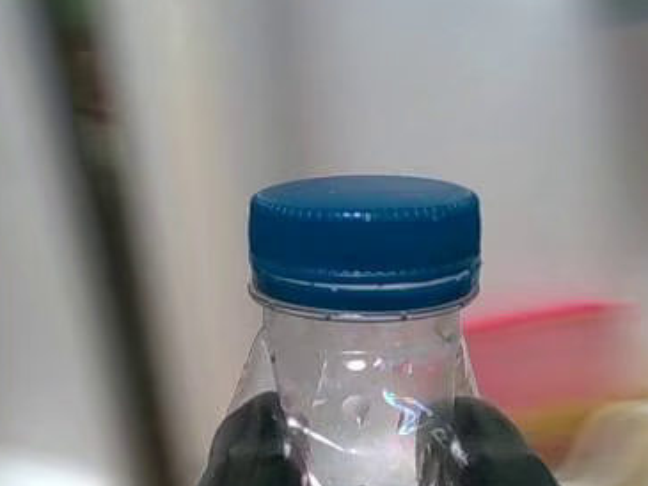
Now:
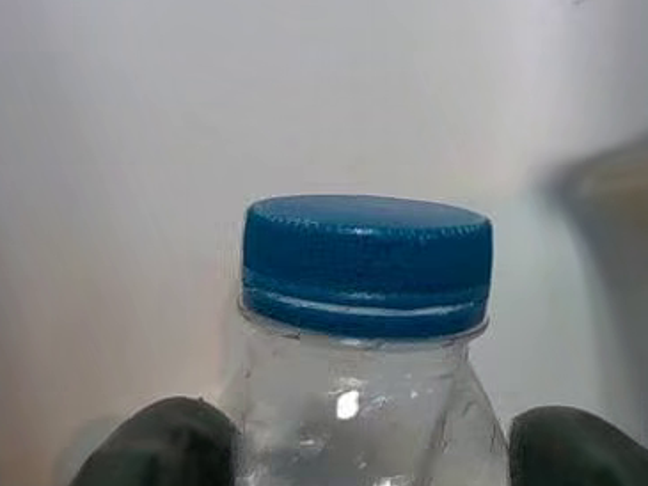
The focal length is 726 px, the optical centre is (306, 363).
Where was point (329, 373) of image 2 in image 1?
moved
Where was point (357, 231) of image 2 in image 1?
moved
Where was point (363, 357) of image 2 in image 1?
moved
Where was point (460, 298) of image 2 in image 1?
on the gripper
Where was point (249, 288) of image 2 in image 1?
on the gripper
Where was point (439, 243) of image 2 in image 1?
on the gripper
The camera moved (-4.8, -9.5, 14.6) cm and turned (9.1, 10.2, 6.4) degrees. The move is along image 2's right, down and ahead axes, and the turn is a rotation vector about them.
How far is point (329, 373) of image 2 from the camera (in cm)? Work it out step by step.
Match in image 1: it moved, so can't triangulate
Depth by eye ~ 9.2 cm
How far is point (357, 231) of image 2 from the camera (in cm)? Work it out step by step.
Match in image 1: it moved, so can't triangulate
Depth by eye ~ 8.0 cm
